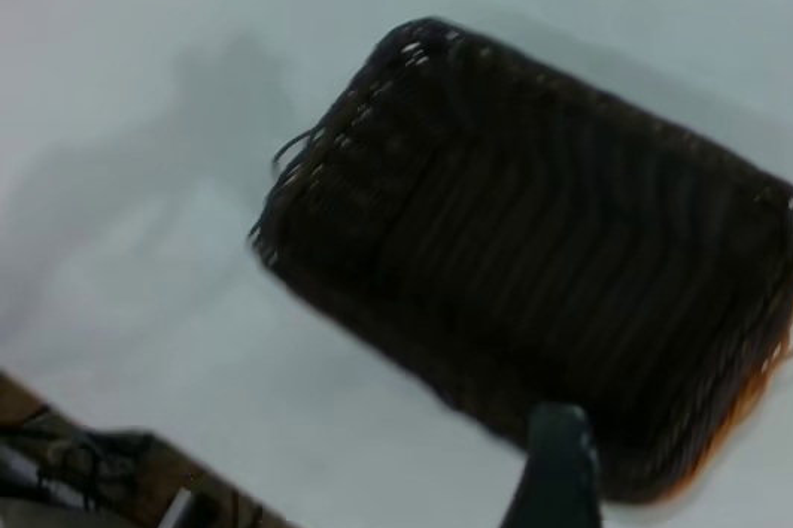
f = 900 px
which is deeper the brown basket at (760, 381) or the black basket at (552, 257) The black basket
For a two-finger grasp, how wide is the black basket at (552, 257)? Around 8.2 inches
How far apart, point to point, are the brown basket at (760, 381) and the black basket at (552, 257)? Around 7.0 inches
